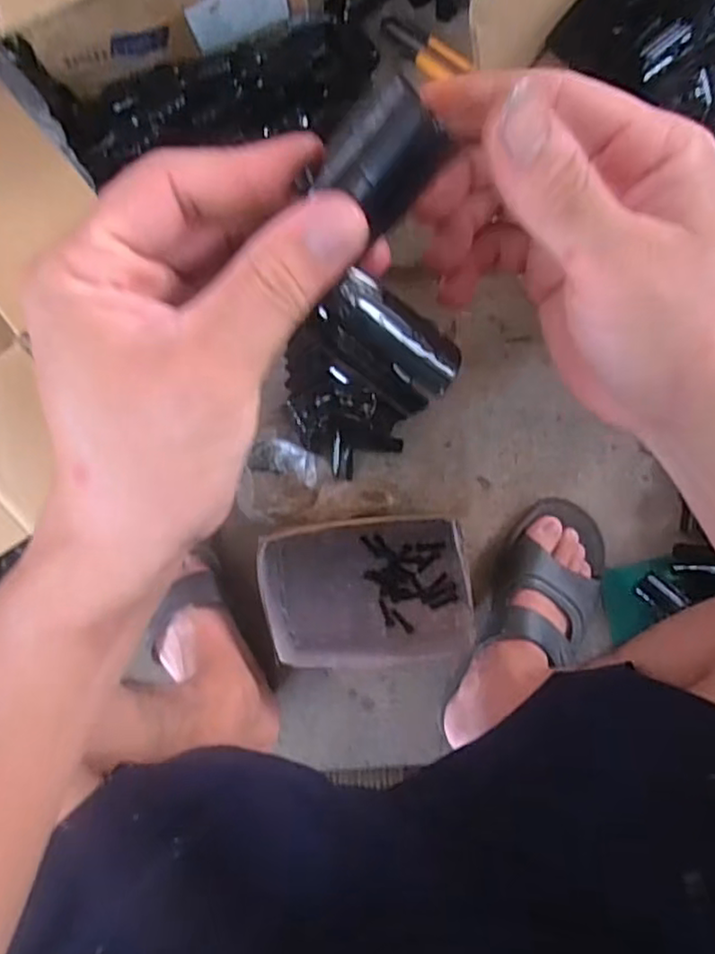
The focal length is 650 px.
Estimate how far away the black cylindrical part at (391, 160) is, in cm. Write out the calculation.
Endpoints: (412, 84), (312, 189)
Physical size ≈ 4.3 cm
Size in pixels = √((412 − 312)² + (189 − 84)²) = 145 px
Depth = focal length × physical size / size in pixels = 650 × 4.3 / 145 = 19.3 cm
